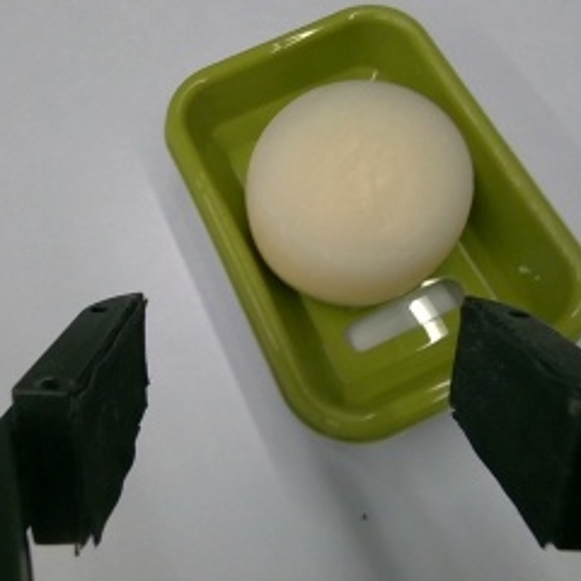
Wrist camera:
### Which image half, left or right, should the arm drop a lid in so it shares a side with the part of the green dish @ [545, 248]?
right

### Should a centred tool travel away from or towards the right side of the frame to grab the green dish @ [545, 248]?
towards

